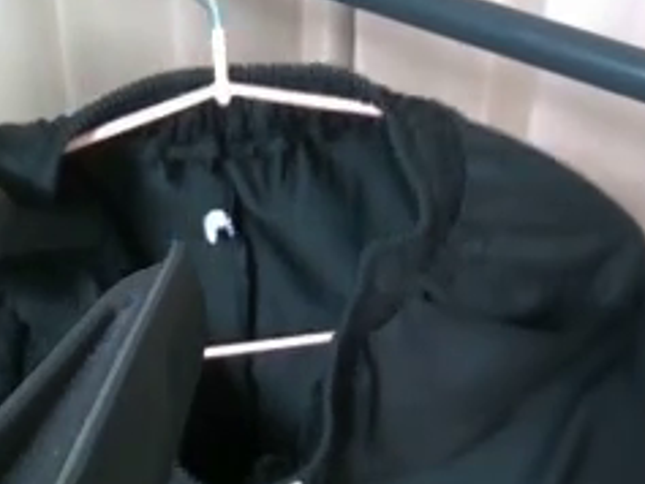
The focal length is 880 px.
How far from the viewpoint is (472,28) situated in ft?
1.400

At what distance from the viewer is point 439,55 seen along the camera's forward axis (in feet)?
2.423

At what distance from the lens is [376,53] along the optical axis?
2.513ft

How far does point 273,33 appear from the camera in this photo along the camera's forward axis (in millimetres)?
825

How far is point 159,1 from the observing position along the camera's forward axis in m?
0.832

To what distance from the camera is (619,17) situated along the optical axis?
648 mm
